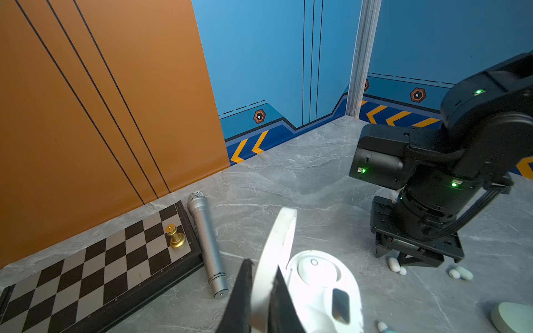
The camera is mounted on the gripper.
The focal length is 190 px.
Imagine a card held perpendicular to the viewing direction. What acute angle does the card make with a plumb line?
36°.
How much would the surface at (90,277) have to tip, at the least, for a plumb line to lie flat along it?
90°.
